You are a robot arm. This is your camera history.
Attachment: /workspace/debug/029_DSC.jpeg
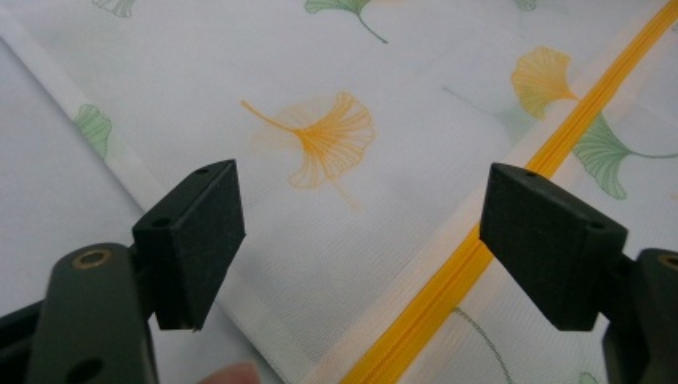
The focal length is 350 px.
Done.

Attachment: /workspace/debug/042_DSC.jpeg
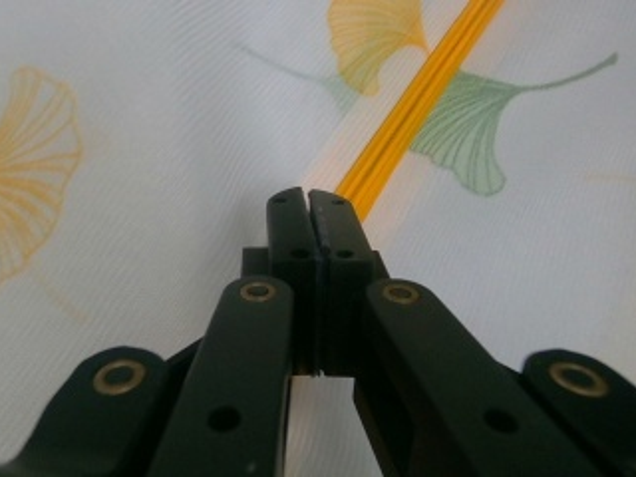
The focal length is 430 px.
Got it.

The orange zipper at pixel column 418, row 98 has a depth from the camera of 5.3in.
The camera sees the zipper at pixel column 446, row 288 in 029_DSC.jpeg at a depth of 4.9in.
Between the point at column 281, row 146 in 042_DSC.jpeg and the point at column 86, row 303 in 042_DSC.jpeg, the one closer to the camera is the point at column 86, row 303 in 042_DSC.jpeg.
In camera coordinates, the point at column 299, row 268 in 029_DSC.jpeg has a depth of 4.8in.
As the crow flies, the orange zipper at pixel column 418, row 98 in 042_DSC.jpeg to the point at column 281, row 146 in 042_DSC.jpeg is 1.8in.
